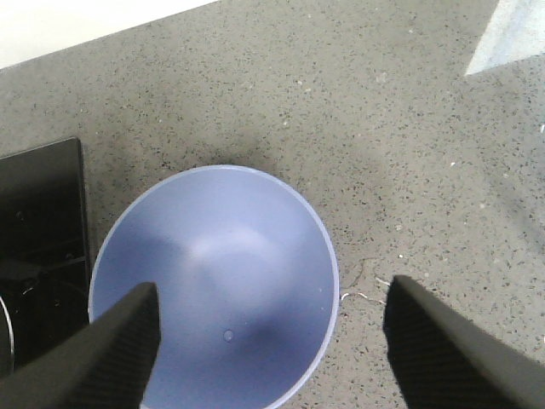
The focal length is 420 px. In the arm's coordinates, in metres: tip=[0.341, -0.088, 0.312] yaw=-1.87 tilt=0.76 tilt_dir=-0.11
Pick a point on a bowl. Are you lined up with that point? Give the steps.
Bowl: at (215, 285)
Going straight down, the gripper lands at: (320, 336)
Offset right in the picture ≈ -0.080 m
Offset up in the picture ≈ 0.042 m
Picture right, in the arm's axes = (cos(yaw), sin(yaw)) = (cos(-1.87), sin(-1.87)) = (-0.295, -0.956)
Picture up, in the arm's axes = (-sin(yaw), cos(yaw)) = (0.956, -0.295)
Move = offset right × picture right + offset up × picture up = -0.080 × (-0.295, -0.956) + 0.042 × (0.956, -0.295) = (0.064, 0.064) m
Target = tip + move = (0.341, -0.088) + (0.064, 0.064) = (0.405, -0.024) m
Distance to move = √(0.064² + 0.064²) = 0.091 m
Lined up (within 0.02 m)? 0.091 ≥ 0.02, so no
